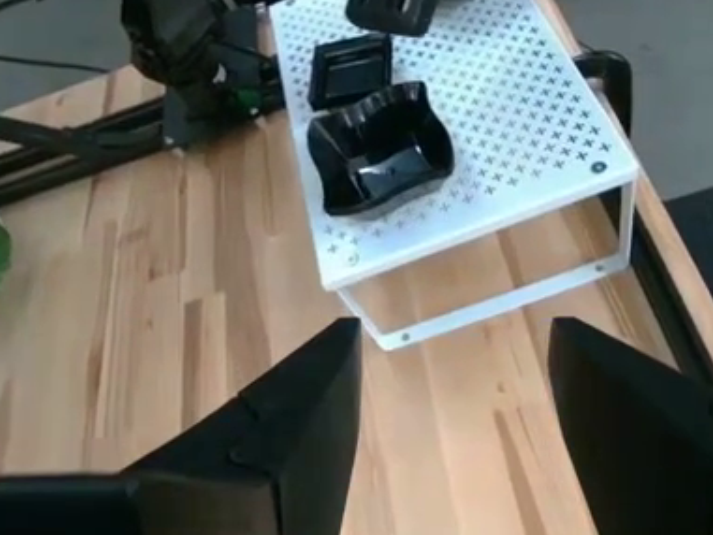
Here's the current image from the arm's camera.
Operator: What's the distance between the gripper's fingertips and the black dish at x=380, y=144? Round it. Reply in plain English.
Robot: The gap between the jaw tips and the black dish at x=380, y=144 is about 13 in.
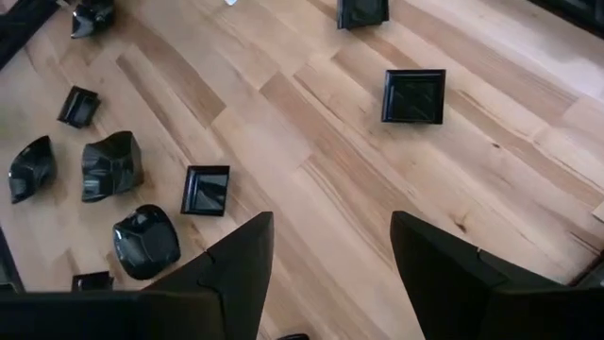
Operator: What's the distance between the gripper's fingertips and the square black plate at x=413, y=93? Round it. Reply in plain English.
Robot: The gap between the jaw tips and the square black plate at x=413, y=93 is about 10 in.
